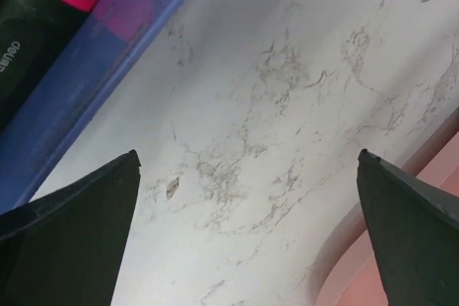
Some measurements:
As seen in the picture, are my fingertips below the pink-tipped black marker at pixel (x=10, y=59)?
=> Yes.
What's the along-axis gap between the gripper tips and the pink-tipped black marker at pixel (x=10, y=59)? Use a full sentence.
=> Counting only the direction the gripper points, the pink-tipped black marker at pixel (x=10, y=59) is ahead of the jaw tips by 1.5 centimetres.
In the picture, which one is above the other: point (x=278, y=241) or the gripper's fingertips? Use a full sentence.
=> In the picture, the gripper's fingertips are above point (x=278, y=241).
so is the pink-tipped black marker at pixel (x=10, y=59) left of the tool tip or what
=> Yes.
